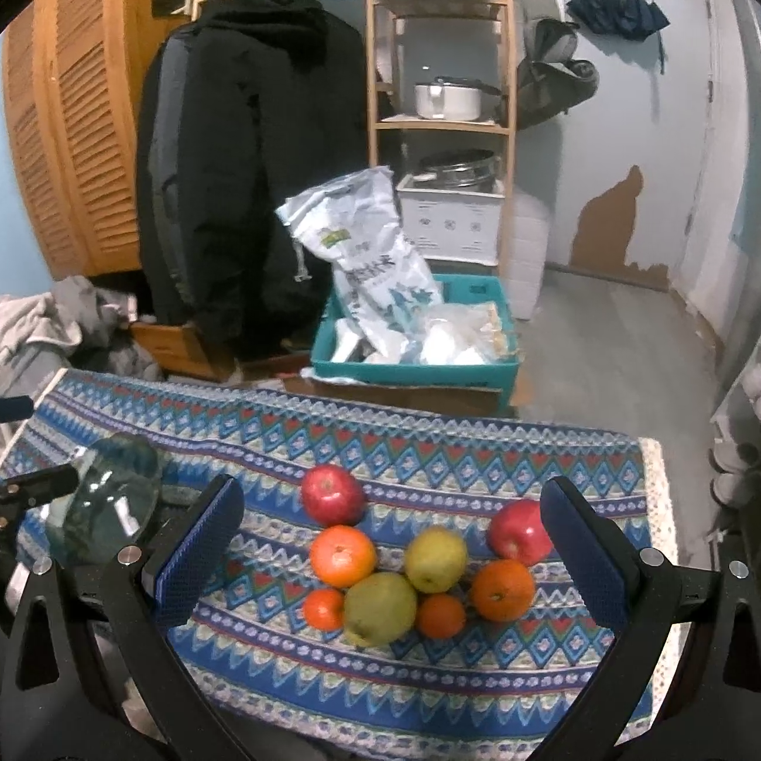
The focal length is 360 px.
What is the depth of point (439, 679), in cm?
25.4
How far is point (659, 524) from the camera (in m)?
0.320
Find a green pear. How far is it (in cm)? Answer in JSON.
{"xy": [436, 556], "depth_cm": 30.9}
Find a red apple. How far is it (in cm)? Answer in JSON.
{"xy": [332, 495], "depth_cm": 35.9}
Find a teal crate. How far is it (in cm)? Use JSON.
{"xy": [462, 289], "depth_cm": 75.6}
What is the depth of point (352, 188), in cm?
58.0
